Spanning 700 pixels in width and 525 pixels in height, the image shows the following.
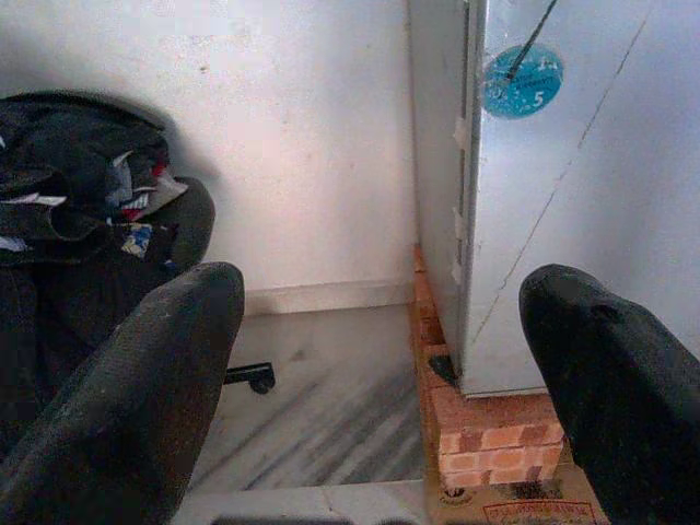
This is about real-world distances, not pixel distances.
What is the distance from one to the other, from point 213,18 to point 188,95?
15.7 centimetres

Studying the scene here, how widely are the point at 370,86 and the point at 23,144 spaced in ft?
1.92

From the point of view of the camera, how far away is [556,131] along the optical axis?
443 mm

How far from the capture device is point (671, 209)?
0.51 meters

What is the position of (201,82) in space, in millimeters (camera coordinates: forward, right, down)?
(870, -300, -353)

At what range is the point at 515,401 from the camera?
2.398ft

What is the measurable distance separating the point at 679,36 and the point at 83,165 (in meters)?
0.76

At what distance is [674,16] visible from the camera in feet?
1.26

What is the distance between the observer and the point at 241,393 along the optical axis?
1017 millimetres

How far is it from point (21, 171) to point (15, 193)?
0.06 meters

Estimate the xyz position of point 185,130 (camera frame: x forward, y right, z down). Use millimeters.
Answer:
(926, -353, -275)

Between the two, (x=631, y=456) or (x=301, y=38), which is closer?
(x=631, y=456)

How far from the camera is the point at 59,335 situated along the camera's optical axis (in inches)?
20.53

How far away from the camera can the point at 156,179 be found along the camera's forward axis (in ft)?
2.64

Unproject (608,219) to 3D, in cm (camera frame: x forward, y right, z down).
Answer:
(50.9, 29.2, -4.9)

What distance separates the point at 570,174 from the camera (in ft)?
1.55

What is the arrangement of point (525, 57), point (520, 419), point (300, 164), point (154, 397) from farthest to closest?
point (300, 164) > point (520, 419) > point (525, 57) > point (154, 397)

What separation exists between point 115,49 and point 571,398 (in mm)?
1005

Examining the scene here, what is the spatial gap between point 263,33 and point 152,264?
476 millimetres

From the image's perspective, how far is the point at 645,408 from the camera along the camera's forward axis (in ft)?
0.20

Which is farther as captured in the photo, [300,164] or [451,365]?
[300,164]

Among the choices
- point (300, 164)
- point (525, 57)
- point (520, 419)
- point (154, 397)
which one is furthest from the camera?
point (300, 164)

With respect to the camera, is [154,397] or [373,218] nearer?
[154,397]
